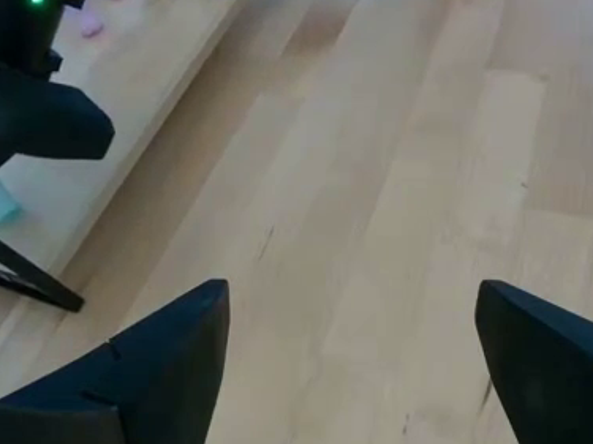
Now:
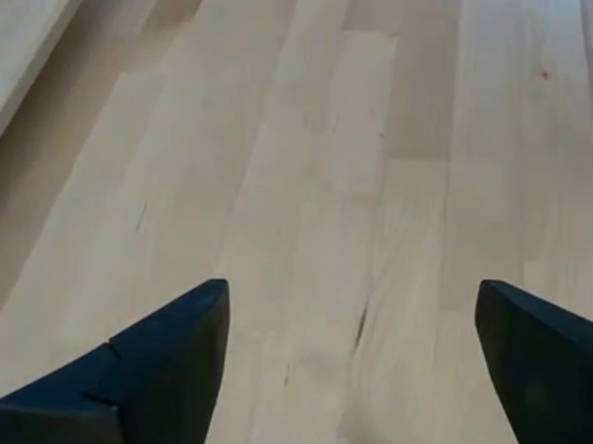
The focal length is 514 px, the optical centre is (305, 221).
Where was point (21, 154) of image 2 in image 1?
[160, 163]
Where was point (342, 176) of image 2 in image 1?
[477, 222]
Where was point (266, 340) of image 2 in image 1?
[385, 384]
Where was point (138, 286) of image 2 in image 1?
[259, 308]
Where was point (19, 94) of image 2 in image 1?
[167, 108]
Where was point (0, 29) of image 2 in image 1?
[156, 46]
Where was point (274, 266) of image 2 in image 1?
[399, 307]
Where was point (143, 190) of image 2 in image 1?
[271, 212]
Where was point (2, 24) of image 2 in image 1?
[157, 41]
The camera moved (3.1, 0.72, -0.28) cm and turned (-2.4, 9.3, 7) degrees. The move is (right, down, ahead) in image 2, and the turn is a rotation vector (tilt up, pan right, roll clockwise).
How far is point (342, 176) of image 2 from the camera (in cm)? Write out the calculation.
In image 1: (477, 222)
Lens distortion: small
Corrected for the turn = (477, 222) rotated by (2.4, -9.3, -7) degrees = (386, 186)
Shift in x = 386 - 342 = 44 px
Pixels from centre = 386 - 305 = 81 px
Depth = (focal length · move right - pixels from centre · move ahead) / shift = (514 · 3.1 - 81 · (-0.28)) / 44 = (1593.4 - (-22.68)) / 44 = 1616.08 / 44 = 36.7 cm
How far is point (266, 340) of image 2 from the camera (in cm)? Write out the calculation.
In image 1: (385, 384)
Lens distortion: small
Corrected for the turn = (385, 384) rotated by (2.4, -9.3, -7) degrees = (318, 353)
Shift in x = 318 - 266 = 52 px
Pixels from centre = 318 - 305 = 13 px
Depth = (focal length · move right - pixels from centre · move ahead) / shift = (514 · 3.1 - 13 · (-0.28)) / 52 = (1593.4 - (-3.64)) / 52 = 1597.04 / 52 = 30.7 cm
